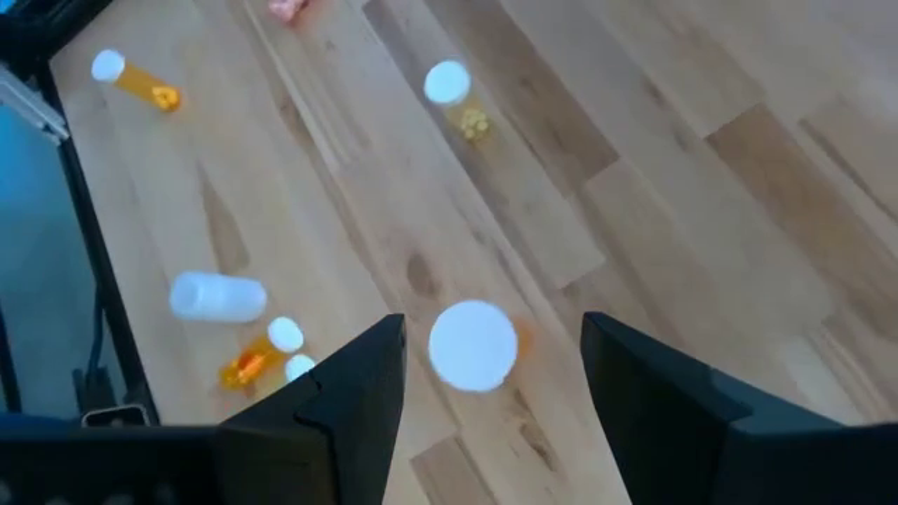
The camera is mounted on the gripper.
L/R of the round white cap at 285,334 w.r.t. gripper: Left.
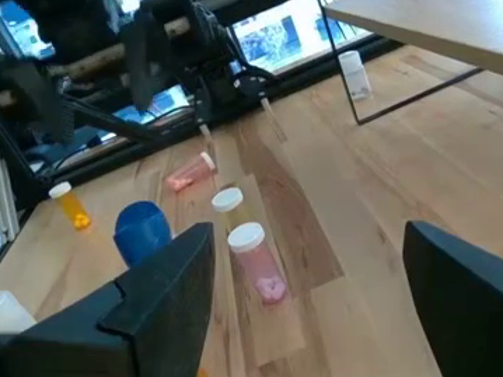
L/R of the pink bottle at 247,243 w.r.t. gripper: Left.
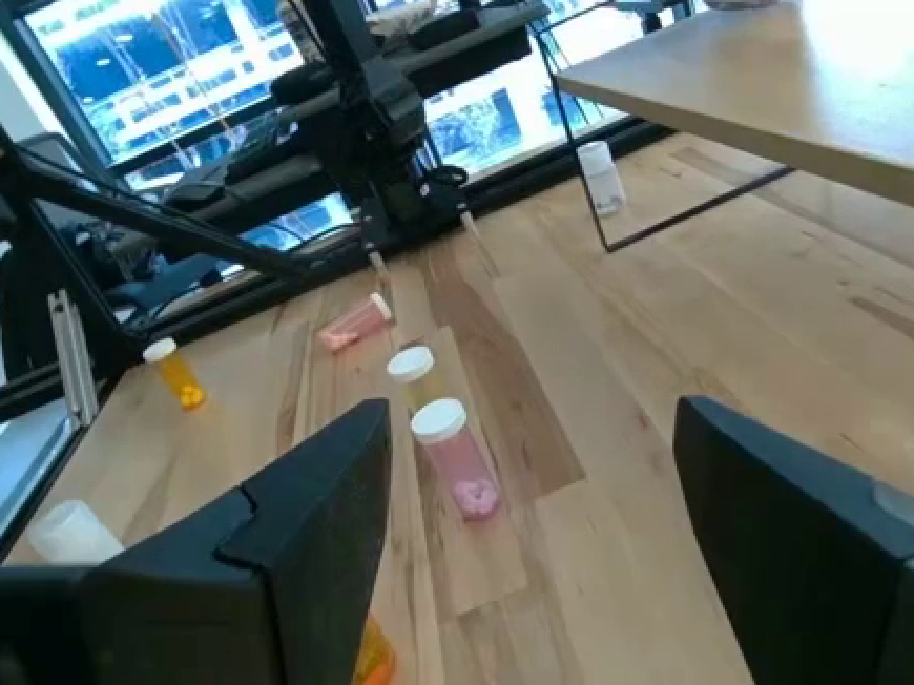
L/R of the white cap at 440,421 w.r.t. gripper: Left.
